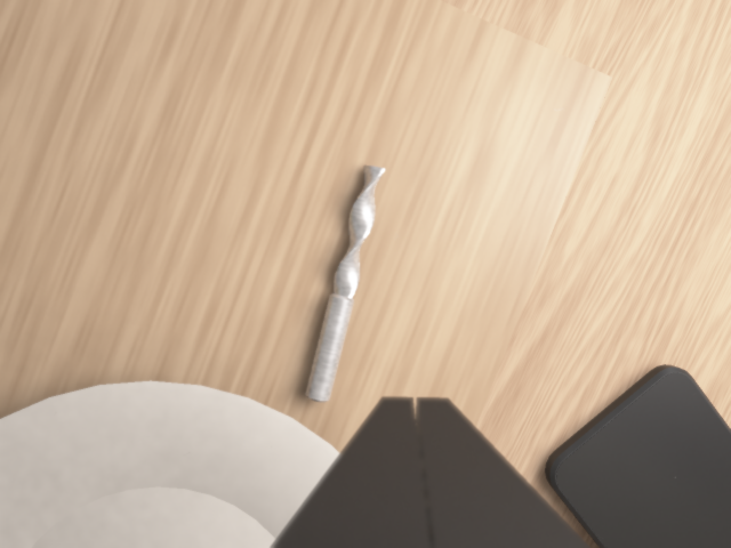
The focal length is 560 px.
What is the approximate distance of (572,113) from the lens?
0.745 feet

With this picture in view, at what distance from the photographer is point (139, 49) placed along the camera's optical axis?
210 millimetres

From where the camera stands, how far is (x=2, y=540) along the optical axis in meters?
0.207

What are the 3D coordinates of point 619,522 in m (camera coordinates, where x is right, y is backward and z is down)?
(0.104, -0.230, 0.101)

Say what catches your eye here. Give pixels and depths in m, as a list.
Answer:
- phone (650,468): 0.230 m

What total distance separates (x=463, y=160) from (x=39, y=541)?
8.57 inches

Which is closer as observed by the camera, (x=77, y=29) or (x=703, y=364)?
(x=77, y=29)

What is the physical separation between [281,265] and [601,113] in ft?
0.468

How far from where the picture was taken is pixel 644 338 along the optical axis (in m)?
0.236

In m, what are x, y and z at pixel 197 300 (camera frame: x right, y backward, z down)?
(-0.065, -0.217, 0.010)

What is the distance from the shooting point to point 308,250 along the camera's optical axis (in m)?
0.220

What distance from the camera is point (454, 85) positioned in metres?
0.222

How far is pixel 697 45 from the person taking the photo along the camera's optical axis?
0.231 m

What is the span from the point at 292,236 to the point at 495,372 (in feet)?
0.322

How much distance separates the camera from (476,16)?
0.222m

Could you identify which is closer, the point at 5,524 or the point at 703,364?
the point at 5,524

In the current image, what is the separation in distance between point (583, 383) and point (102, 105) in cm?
21.8
